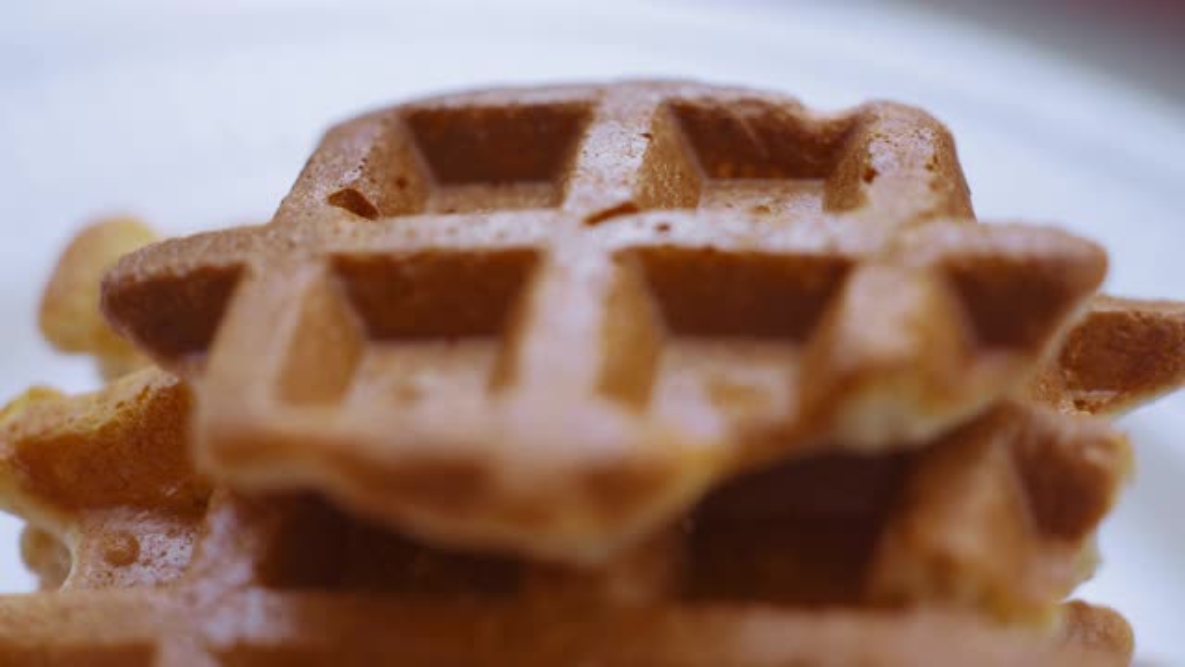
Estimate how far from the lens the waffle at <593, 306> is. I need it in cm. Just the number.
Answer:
19.6
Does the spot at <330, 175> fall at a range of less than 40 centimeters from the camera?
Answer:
Yes.
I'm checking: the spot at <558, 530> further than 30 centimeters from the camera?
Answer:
No.
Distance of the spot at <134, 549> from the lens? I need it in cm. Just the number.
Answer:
23.4
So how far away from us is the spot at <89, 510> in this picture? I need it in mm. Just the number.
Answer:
242
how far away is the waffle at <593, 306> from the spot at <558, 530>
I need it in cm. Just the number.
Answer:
2.9
